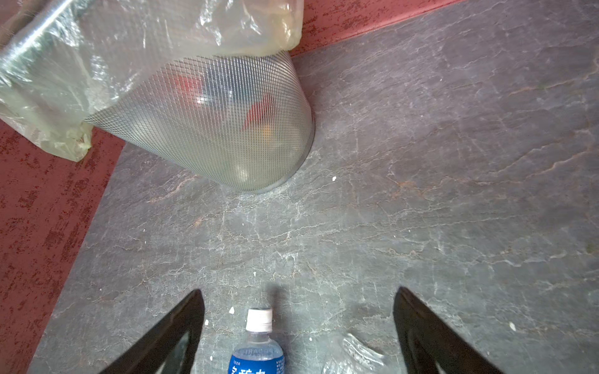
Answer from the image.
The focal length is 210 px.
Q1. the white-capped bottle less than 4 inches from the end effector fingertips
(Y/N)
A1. N

